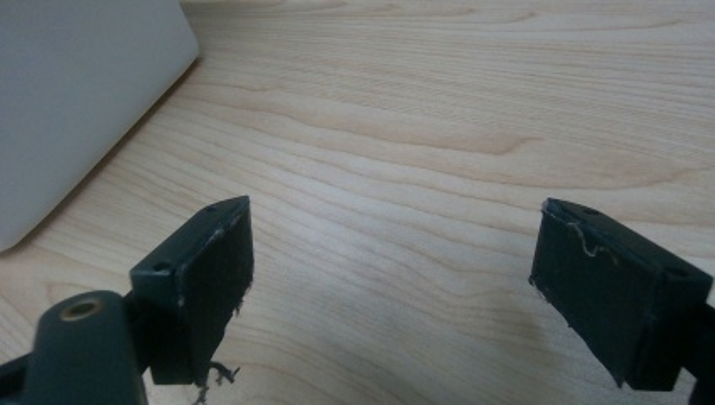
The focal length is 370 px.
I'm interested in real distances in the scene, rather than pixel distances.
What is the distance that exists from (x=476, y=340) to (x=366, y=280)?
0.038 meters

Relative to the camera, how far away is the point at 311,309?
0.392 feet

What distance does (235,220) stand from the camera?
0.087 m

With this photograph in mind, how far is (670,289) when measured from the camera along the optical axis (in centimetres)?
5.9

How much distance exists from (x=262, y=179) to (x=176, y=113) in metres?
0.080

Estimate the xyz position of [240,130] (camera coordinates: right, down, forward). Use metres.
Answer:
(-0.057, -0.036, 0.180)

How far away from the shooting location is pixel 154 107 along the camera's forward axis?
20.6 cm

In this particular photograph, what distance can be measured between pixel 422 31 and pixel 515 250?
0.143 meters

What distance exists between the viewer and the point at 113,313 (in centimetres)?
6.0

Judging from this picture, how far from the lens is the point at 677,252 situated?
4.38 inches

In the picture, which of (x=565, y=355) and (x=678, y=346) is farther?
(x=565, y=355)

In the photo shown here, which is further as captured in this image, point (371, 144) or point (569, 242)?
point (371, 144)

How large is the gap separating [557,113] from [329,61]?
0.119 metres

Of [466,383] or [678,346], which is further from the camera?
[466,383]

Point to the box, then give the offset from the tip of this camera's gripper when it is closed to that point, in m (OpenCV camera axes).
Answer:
(76, 93), offset (-0.133, -0.057, 0.049)

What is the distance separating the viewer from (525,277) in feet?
0.375

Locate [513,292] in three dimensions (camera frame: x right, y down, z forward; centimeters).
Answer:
(4.8, 2.7, 11.2)

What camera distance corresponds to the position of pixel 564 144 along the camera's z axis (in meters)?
0.143
